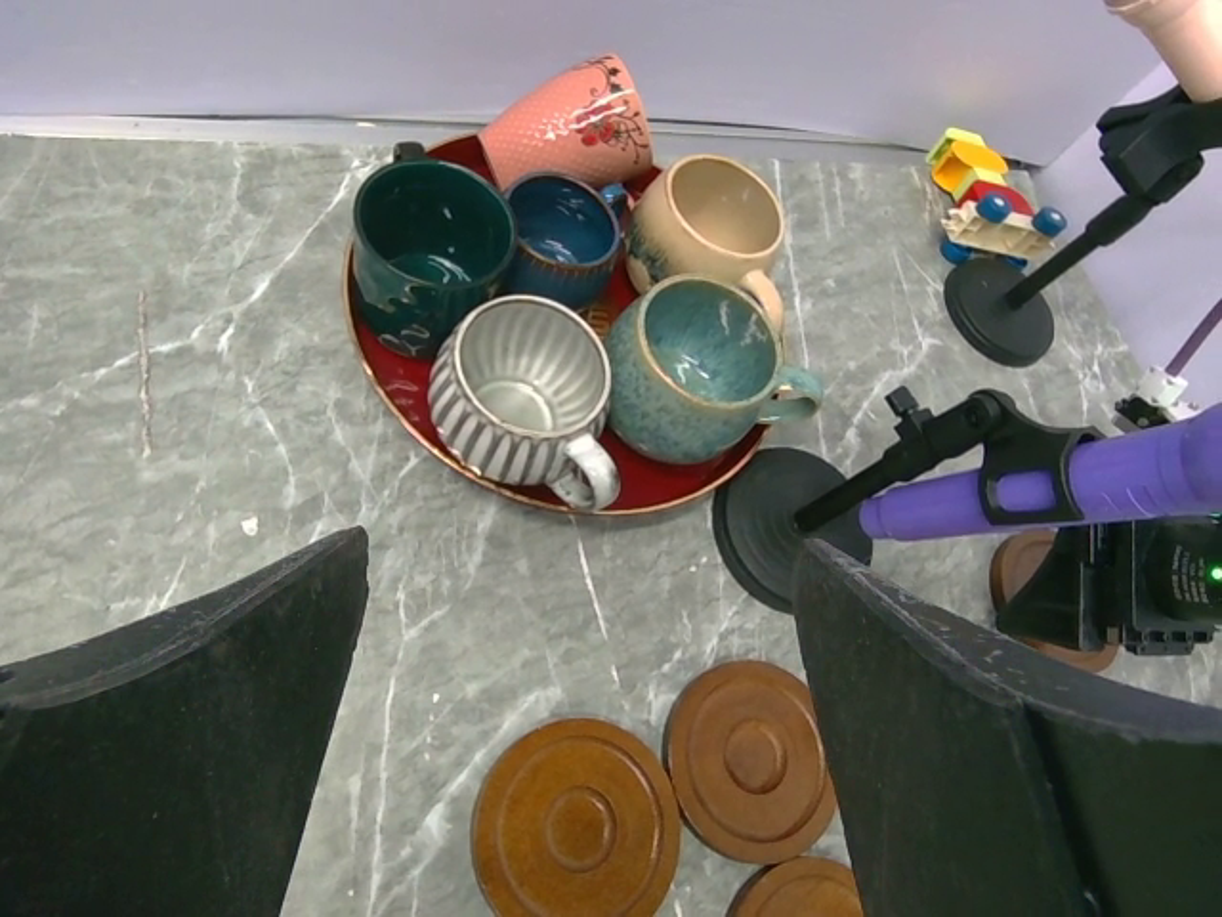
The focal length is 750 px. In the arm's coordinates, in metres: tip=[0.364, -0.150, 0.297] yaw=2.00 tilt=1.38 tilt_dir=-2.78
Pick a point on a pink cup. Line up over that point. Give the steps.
Pink cup: pixel (583, 128)
Spot straight below the gripper: (424, 738)
Error right in the image ≈ 0.044 m
Error up in the image ≈ 0.361 m
Image right, in the arm's axes = (cos(yaw), sin(yaw)) = (cos(2.00), sin(2.00)) = (-0.416, 0.909)
Image up, in the arm's axes = (-sin(yaw), cos(yaw)) = (-0.909, -0.416)
Move = error right × image right + error up × image up = 0.044 × (-0.416, 0.909) + 0.361 × (-0.909, -0.416) = (-0.346, -0.110) m
Target = tip + move = (0.364, -0.150) + (-0.346, -0.110) = (0.018, -0.260) m
Length of the move = √((-0.346)² + (-0.110)²) = 0.363 m
Lined up before the move (within 0.02 m)? 0.363 ≥ 0.02, so no
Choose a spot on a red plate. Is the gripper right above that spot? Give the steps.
Red plate: pixel (652, 486)
Spot straight below the gripper: (424, 738)
Error right in the image ≈ 0.120 m
Error up in the image ≈ 0.157 m
Image right, in the arm's axes = (cos(yaw), sin(yaw)) = (cos(2.00), sin(2.00)) = (-0.416, 0.909)
Image up, in the arm's axes = (-sin(yaw), cos(yaw)) = (-0.909, -0.416)
Move = error right × image right + error up × image up = 0.120 × (-0.416, 0.909) + 0.157 × (-0.909, -0.416) = (-0.193, 0.044) m
Target = tip + move = (0.364, -0.150) + (-0.193, 0.044) = (0.171, -0.106) m
Length of the move = √((-0.193)² + 0.044²) = 0.198 m
Lined up (within 0.02 m)? 0.198 ≥ 0.02, so no
